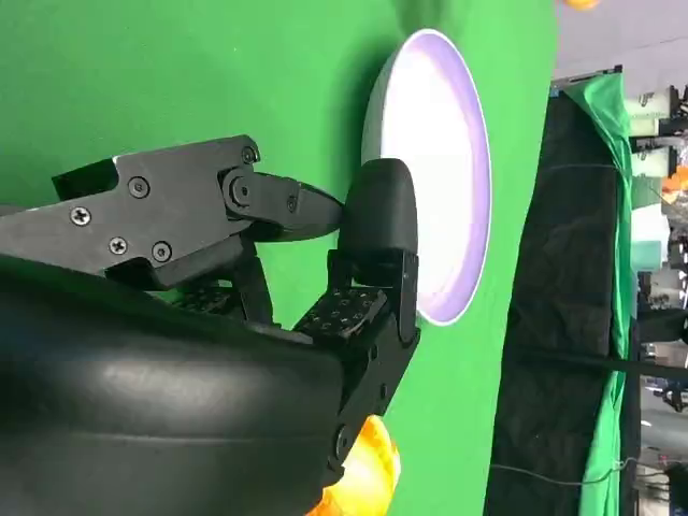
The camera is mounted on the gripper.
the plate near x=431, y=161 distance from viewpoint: 12.9 in
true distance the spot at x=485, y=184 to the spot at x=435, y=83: 4.3 in
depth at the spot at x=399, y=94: 10.9 in
